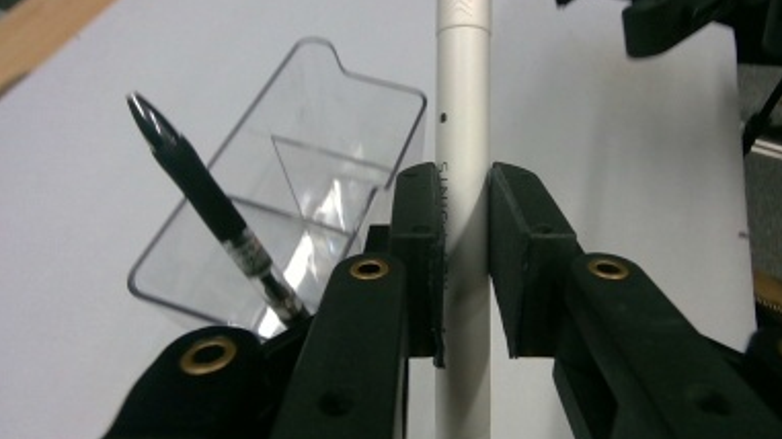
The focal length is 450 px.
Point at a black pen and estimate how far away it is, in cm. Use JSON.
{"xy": [175, 154], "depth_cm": 14.1}
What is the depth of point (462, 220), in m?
0.093
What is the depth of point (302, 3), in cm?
37.5
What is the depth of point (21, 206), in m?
0.267
